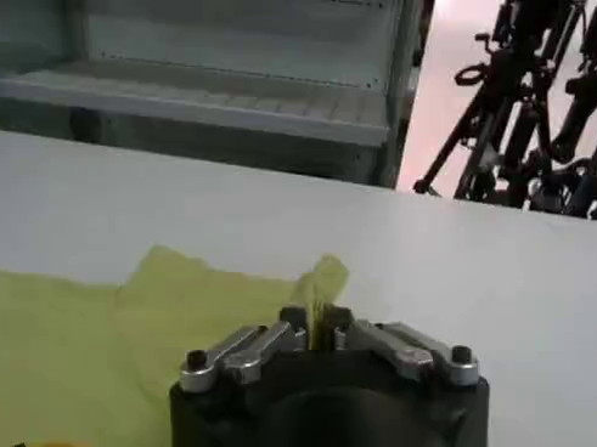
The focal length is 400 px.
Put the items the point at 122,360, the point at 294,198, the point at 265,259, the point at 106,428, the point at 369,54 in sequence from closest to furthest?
the point at 106,428
the point at 122,360
the point at 265,259
the point at 294,198
the point at 369,54

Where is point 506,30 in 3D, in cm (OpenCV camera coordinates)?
(45.6, -42.1, 87.3)

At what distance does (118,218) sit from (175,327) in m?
0.129

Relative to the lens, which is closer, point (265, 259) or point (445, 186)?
point (265, 259)

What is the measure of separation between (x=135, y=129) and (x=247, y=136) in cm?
36.0

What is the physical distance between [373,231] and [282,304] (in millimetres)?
113

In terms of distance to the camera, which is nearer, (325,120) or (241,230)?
(241,230)

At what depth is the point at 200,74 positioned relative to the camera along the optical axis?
109.3cm

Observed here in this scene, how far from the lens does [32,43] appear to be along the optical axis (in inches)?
41.22

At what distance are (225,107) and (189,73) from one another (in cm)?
31.8

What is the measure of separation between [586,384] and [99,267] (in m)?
0.276

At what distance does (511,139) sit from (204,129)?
33.06 inches

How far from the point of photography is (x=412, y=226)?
0.325 m

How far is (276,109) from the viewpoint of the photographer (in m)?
0.867

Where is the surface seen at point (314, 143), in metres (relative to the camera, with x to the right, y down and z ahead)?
(0.047, -0.234, 1.194)

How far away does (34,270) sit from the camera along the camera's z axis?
0.241 metres

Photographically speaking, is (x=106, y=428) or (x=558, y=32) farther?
(x=558, y=32)

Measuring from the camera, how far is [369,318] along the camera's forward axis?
0.225 metres

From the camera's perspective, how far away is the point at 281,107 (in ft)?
2.919

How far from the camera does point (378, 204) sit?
356 millimetres

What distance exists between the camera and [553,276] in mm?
277

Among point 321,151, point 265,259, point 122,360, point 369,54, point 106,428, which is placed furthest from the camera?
point 321,151

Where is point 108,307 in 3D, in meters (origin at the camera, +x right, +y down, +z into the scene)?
(-0.102, 0.045, 0.217)
